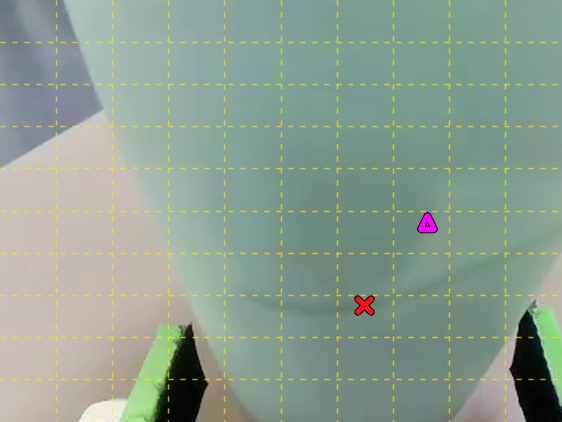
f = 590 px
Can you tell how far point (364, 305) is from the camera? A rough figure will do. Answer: 7 cm, roughly.
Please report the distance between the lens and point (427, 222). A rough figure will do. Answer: Its depth is about 6 cm.
